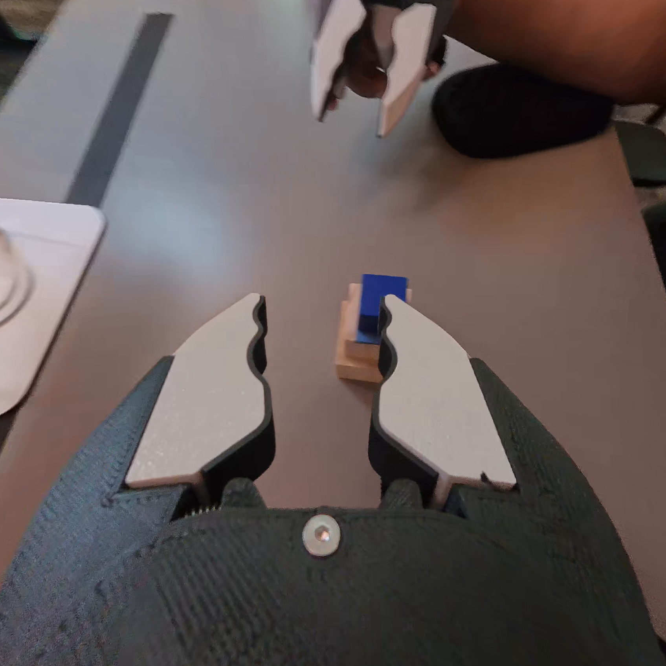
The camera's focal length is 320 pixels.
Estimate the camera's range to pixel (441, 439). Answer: 7.1 cm
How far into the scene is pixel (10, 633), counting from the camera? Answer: 4.4 cm
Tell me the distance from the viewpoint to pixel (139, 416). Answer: 7.3 cm
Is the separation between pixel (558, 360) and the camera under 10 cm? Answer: No
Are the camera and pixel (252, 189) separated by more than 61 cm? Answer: No
